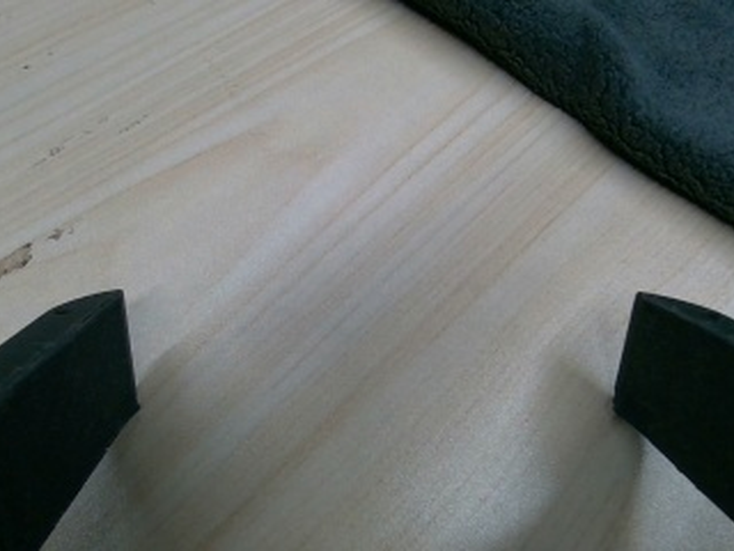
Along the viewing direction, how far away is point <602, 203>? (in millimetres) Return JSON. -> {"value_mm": 121}
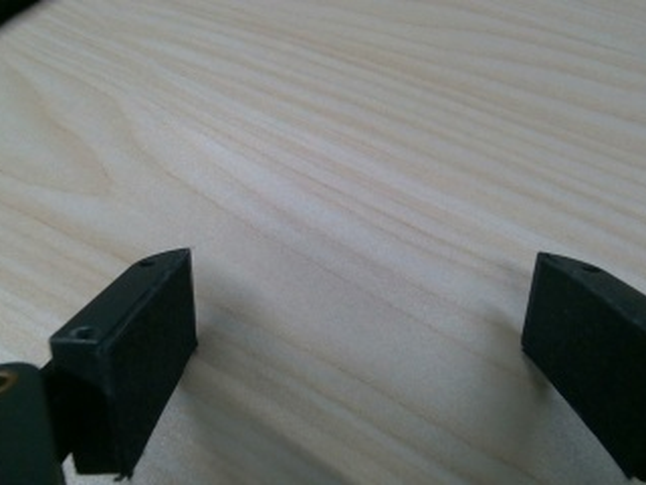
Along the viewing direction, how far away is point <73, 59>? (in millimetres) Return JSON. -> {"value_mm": 151}
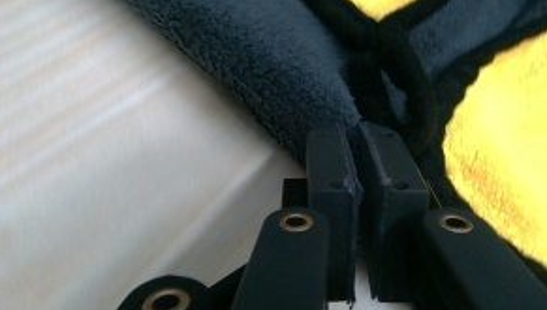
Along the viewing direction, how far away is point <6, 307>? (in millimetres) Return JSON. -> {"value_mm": 99}
